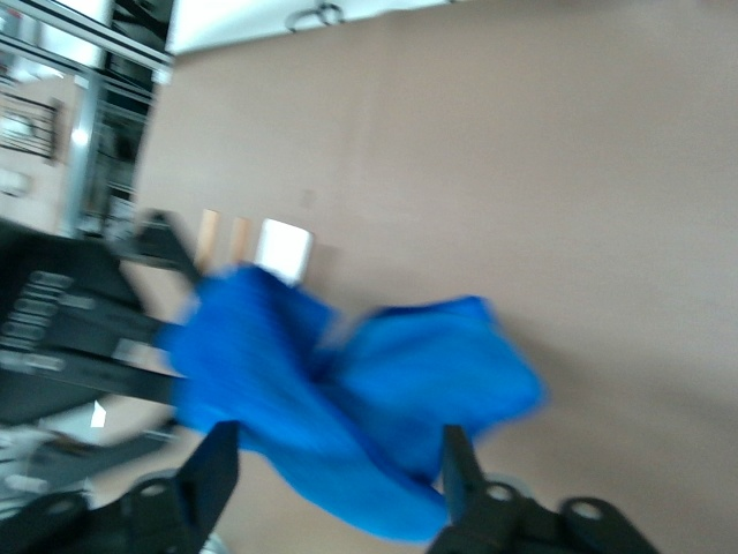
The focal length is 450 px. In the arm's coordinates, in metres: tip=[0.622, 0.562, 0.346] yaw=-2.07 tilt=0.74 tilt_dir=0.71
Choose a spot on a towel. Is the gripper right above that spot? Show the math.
Towel: pixel (346, 392)
Spot straight below the gripper: (358, 436)
Gap right in the image ≈ -0.022 m
Gap up in the image ≈ 0.013 m
Image right, in the arm's axes = (cos(yaw), sin(yaw)) = (cos(-2.07), sin(-2.07)) = (-0.479, -0.878)
Image up, in the arm's axes = (-sin(yaw), cos(yaw)) = (0.878, -0.479)
Move = gap right × image right + gap up × image up = -0.022 × (-0.479, -0.878) + 0.013 × (0.878, -0.479) = (0.022, 0.013) m
Goal = tip + move = (0.622, 0.562) + (0.022, 0.013) = (0.644, 0.575) m
Length of the move = √(0.022² + 0.013²) = 0.026 m
Lined up (within 0.02 m)? 0.026 ≥ 0.02, so no
